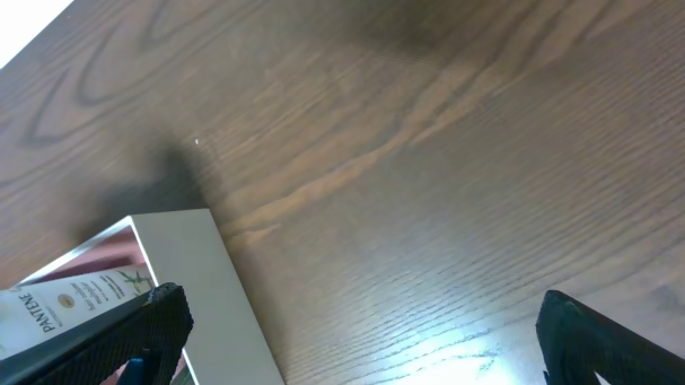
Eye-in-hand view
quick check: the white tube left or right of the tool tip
To reach the white tube, the hand has to go left.
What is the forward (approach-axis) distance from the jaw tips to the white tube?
In the gripper's forward direction, the gap from the tips to the white tube measures 10.8 centimetres.
